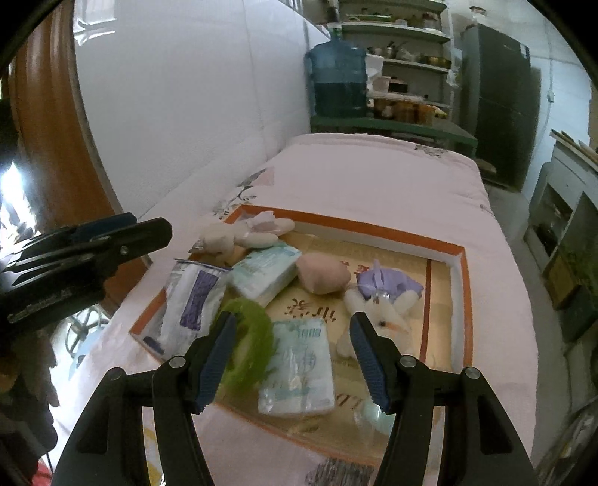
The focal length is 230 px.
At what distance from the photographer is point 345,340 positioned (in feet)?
0.547

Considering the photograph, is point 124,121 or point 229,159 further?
point 229,159

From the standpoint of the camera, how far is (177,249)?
0.317 meters

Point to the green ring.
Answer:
(249, 337)

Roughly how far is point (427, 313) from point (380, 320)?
0.254ft

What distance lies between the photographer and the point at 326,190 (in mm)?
389

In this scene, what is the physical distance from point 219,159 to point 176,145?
0.403 ft

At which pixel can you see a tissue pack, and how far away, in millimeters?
(299, 368), 152 millimeters

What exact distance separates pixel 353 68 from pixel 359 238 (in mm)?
974

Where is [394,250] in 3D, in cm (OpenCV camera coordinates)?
(11.7, -0.7, 25.5)

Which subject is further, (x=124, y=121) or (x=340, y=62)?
(x=340, y=62)

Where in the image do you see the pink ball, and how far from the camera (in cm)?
[323,277], 20.9 cm

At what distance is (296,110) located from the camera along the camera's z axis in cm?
76.8

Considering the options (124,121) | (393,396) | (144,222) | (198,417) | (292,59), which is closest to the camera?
(393,396)

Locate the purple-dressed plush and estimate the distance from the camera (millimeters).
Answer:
(381,299), 168 millimeters

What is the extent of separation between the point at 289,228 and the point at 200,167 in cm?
23.9

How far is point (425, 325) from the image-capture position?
0.185 meters

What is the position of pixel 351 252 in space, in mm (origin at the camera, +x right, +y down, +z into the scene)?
(67, -4, 267)

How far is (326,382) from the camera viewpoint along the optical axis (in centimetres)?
14.5

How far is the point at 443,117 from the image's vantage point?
102.5 centimetres

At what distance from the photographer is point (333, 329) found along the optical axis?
196 millimetres
